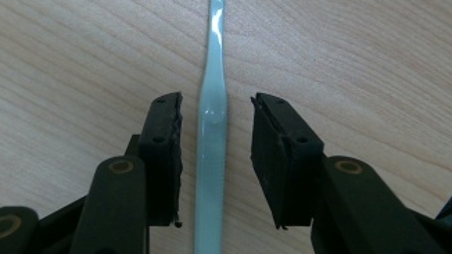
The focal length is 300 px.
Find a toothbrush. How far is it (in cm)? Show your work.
Pixel: (210, 97)
Endpoints: (200, 97), (226, 98)
Apparent size = sqrt((226 - 200)^2 + (98 - 97)^2) = 26 px
True size: about 1.1 cm
Depth = focal length * true size / apparent size = 300 * 1.1 / 26 = 12.7 cm
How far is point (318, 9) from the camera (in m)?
0.13
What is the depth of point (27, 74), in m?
0.13
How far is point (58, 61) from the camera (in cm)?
13.1
